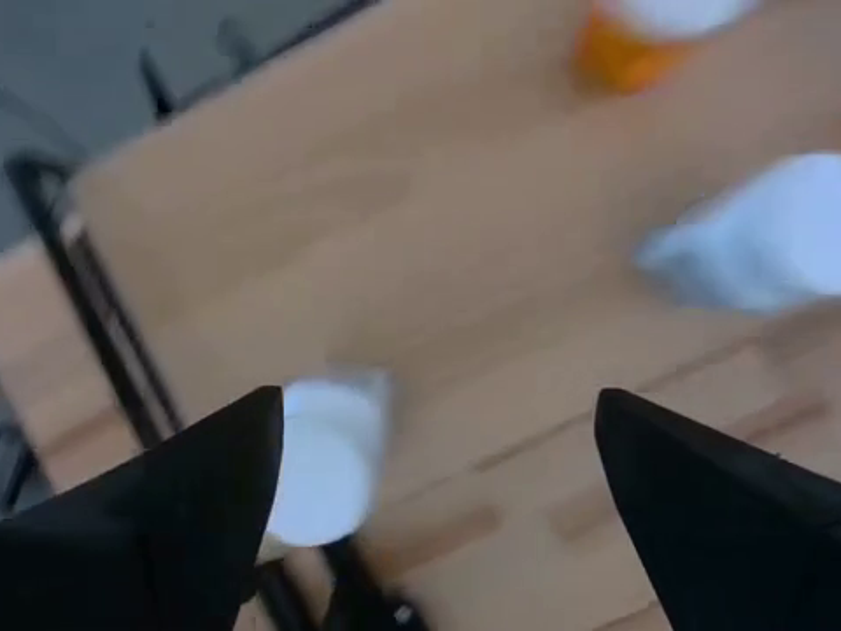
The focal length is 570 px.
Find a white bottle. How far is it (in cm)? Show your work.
Location: (819, 233)
Edge pixels: (775, 165), (802, 303)
Size in the image = sqrt((802 - 775)^2 + (303 - 165)^2) = 141 px
True size: about 4.0 cm
Distance from the camera = focal length * true size / size in the image = 570 * 4.0 / 141 = 16.2 cm
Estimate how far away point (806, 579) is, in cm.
6.1
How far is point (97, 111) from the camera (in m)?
1.269
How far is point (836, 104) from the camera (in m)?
0.225
